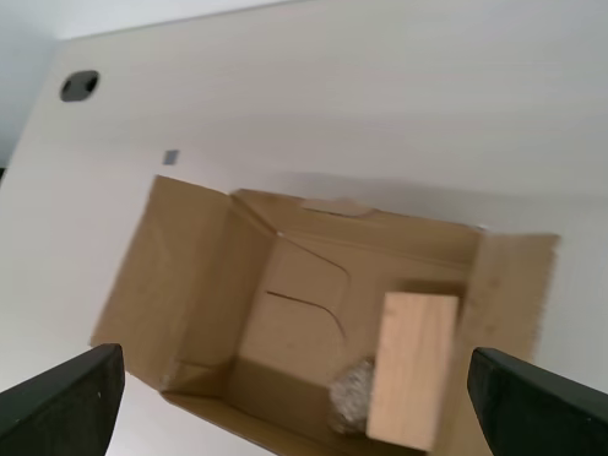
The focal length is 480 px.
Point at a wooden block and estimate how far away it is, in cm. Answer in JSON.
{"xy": [417, 320], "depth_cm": 39.6}
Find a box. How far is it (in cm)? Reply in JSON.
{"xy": [245, 298], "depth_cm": 51.0}
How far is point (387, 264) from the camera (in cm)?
46.2
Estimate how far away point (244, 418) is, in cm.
45.2
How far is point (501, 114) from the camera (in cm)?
45.3
